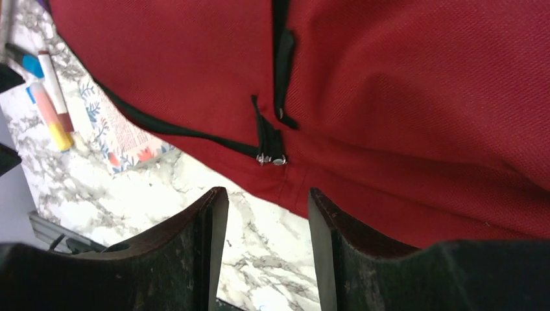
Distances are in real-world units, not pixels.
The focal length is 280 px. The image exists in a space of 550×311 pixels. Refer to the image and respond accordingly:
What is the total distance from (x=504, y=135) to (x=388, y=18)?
6.7 centimetres

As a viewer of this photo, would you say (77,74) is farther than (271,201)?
Yes

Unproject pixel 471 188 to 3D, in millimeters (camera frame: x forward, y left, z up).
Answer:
(143, -100, -16)

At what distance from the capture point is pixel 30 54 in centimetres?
44.2

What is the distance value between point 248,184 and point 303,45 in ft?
0.411

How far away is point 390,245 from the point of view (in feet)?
0.238

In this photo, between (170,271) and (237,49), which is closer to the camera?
(170,271)

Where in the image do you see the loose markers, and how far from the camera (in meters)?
[46, 100], 0.447 meters

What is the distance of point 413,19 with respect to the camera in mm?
114

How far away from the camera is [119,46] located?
208 mm

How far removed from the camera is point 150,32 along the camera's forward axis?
0.203 metres

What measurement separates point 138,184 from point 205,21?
276 mm

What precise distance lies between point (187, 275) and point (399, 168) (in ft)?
0.415

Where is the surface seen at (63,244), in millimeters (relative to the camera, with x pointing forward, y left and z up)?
(592, 455, -186)

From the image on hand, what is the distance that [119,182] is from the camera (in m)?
0.414

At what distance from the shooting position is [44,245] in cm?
67.6

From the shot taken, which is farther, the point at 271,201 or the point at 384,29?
the point at 271,201

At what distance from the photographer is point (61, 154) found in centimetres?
49.0
